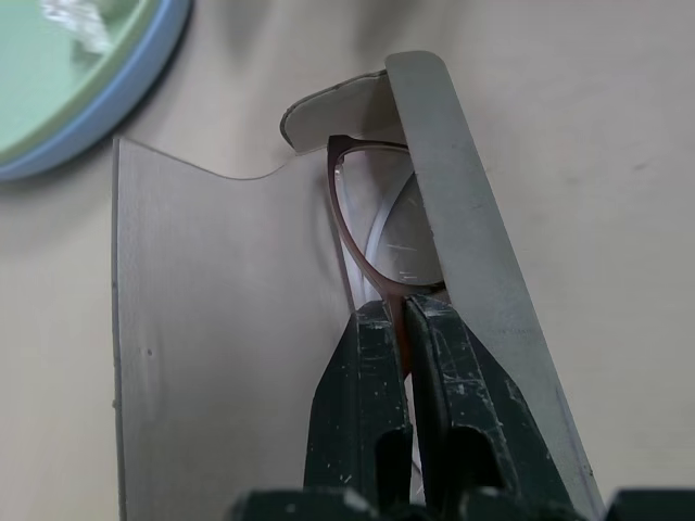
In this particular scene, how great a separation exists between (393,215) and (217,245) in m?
0.058

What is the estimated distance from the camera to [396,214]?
140 mm

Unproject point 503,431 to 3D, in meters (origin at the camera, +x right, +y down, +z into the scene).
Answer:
(0.022, 0.024, 0.061)

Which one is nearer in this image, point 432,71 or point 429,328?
point 429,328

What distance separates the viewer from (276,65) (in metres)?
0.182

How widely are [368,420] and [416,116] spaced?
0.282 feet

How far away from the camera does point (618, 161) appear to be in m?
0.128

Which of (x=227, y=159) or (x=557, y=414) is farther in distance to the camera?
(x=227, y=159)

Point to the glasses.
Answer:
(376, 232)

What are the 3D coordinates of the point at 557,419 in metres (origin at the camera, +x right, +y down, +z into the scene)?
(0.041, 0.031, 0.083)

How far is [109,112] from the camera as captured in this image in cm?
19.0

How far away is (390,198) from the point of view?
0.141 metres

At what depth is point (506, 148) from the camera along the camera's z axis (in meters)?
0.140

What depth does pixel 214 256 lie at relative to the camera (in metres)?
0.136

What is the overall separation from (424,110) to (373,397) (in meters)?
0.085

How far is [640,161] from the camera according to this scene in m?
0.126

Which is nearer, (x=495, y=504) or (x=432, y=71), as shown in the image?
(x=495, y=504)

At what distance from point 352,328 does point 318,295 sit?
0.054m
